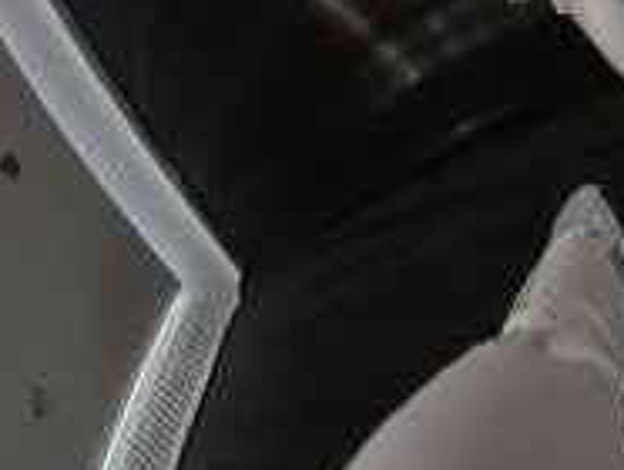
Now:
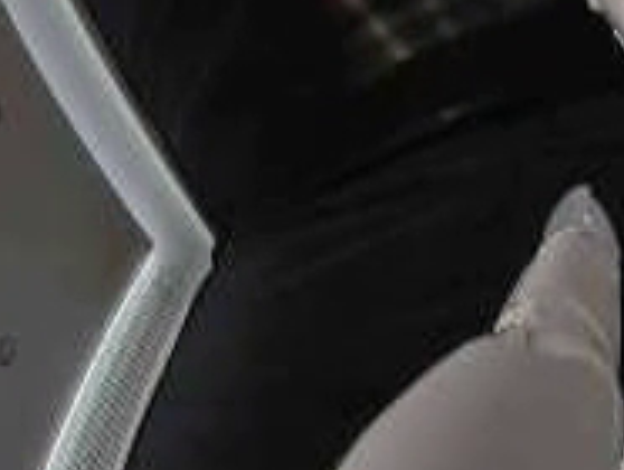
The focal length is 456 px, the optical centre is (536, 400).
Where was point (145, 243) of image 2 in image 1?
[173, 283]
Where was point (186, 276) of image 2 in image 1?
[215, 313]
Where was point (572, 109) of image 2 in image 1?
[587, 111]
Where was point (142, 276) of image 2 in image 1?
[172, 316]
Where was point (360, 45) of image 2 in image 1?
[370, 70]
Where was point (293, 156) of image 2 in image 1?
[312, 185]
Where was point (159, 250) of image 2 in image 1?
[187, 289]
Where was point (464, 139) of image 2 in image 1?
[482, 152]
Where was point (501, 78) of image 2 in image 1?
[515, 88]
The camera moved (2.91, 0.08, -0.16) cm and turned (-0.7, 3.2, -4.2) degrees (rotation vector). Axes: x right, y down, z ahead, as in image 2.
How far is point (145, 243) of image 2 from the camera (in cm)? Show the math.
Match in image 1: (173, 283)
Lens distortion: too large to triangulate
Estimated depth ≈ 115.7 cm
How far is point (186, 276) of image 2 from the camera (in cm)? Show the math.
Match in image 1: (215, 313)
Lens distortion: too large to triangulate
Estimated depth ≈ 130.5 cm
